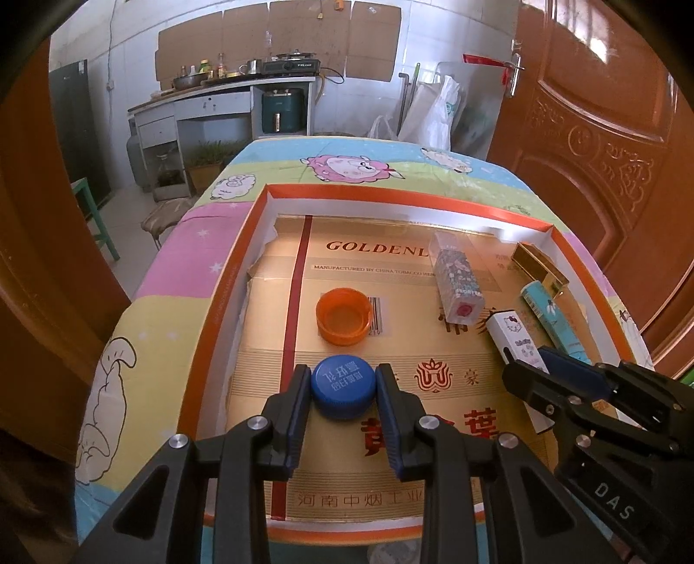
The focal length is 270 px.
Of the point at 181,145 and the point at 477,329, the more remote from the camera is the point at 181,145.
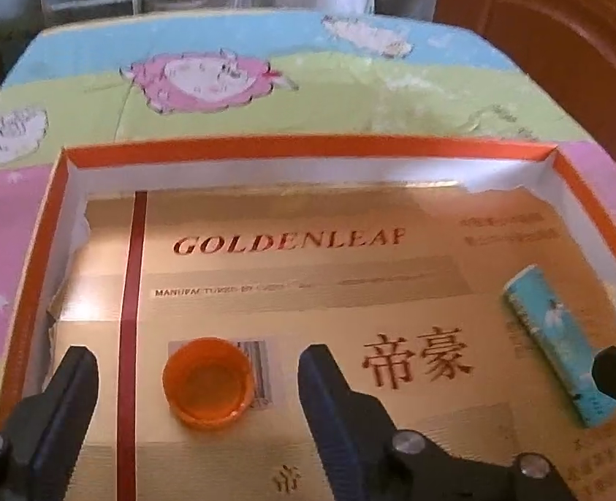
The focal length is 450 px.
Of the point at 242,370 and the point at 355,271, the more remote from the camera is the point at 355,271.
